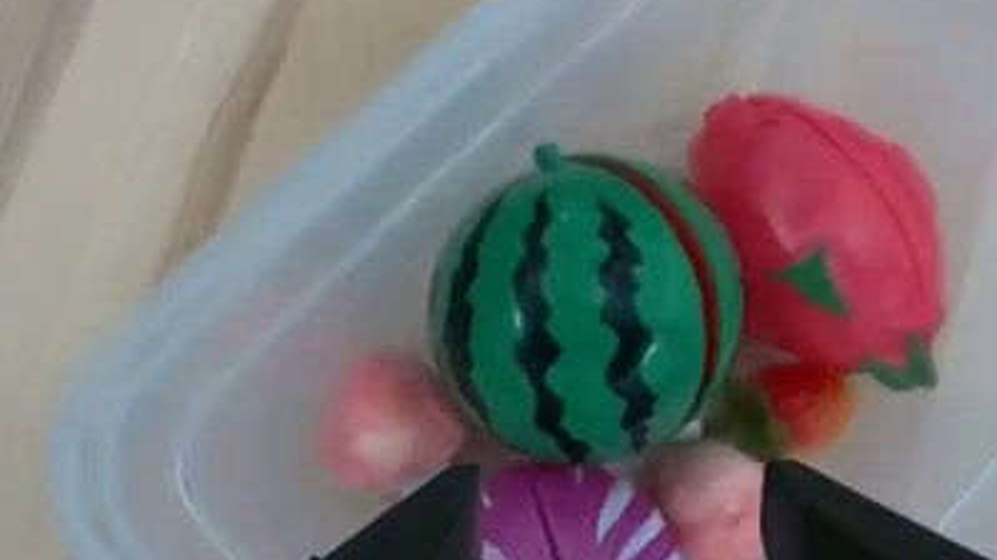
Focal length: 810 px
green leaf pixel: (x=815, y=283)
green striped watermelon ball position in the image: (x=585, y=333)
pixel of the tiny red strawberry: (x=805, y=403)
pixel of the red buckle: Not in frame
